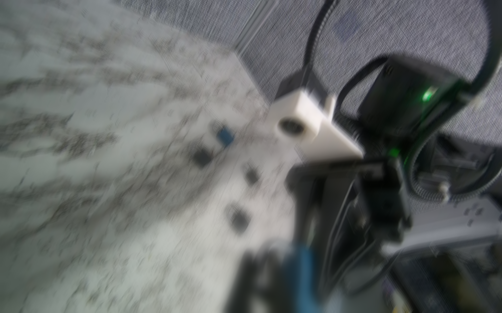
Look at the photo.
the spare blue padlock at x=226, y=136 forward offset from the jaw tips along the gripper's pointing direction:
33.7 cm
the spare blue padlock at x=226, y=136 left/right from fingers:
7.1 cm left
